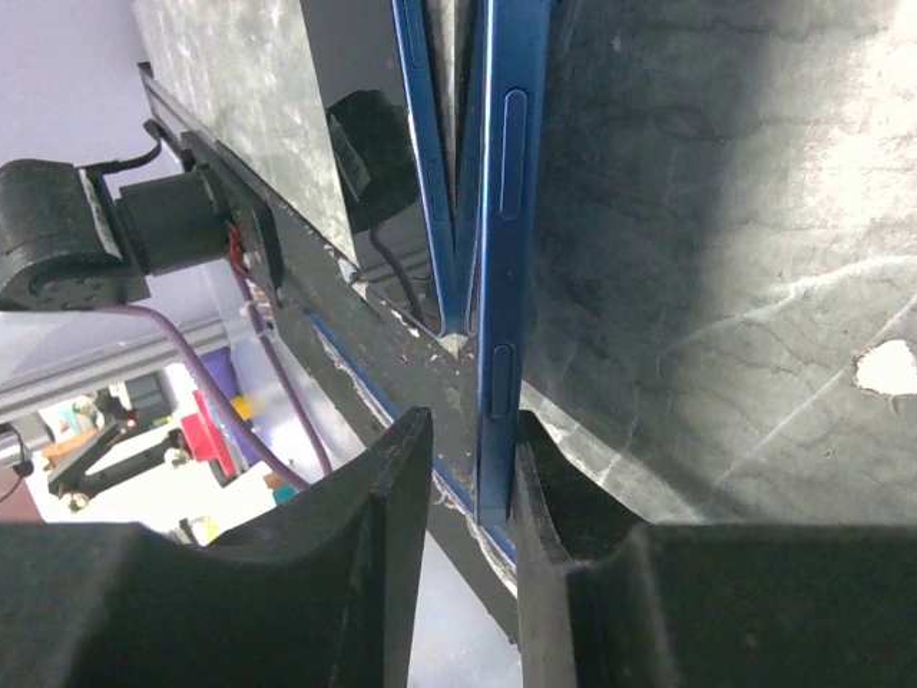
Is the phone at (x=367, y=36) right of the gripper or left of it?
left
Distance of the phone at (x=367, y=36) from the lens? A rough figure will do.
about 169 mm
